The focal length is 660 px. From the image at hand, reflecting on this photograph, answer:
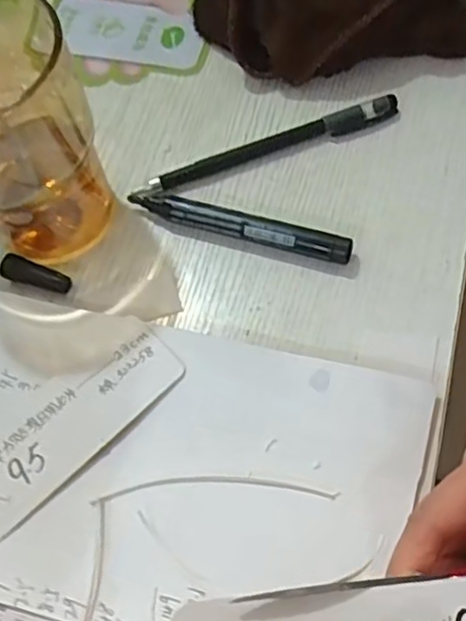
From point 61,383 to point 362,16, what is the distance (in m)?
0.250

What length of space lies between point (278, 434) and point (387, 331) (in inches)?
2.92

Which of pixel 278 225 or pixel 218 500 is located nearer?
pixel 218 500

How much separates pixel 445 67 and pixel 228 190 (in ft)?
0.496

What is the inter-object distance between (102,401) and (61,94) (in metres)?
0.137

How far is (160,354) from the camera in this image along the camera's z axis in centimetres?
31.4

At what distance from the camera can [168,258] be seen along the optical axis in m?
0.349

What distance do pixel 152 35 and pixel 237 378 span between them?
239mm

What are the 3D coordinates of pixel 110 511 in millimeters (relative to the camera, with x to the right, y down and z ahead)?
(-52, 87, 287)

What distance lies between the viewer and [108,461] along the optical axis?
0.970ft

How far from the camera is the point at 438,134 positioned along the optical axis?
0.362 m

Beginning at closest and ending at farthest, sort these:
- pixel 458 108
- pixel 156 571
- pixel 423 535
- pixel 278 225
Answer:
pixel 423 535
pixel 156 571
pixel 278 225
pixel 458 108

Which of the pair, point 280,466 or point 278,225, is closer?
point 280,466

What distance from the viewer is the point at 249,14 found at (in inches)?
15.00

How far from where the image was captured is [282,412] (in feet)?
0.964

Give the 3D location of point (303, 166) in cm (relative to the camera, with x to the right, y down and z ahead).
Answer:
(4.0, -7.9, 36.6)

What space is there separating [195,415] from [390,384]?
0.293ft

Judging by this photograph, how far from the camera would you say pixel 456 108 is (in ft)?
1.225

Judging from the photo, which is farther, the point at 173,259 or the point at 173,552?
the point at 173,259

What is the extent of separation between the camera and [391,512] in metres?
0.267

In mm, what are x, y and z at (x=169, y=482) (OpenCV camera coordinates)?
(-27, 75, 289)

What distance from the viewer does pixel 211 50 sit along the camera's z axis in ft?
1.349

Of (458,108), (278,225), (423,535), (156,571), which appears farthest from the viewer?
(458,108)
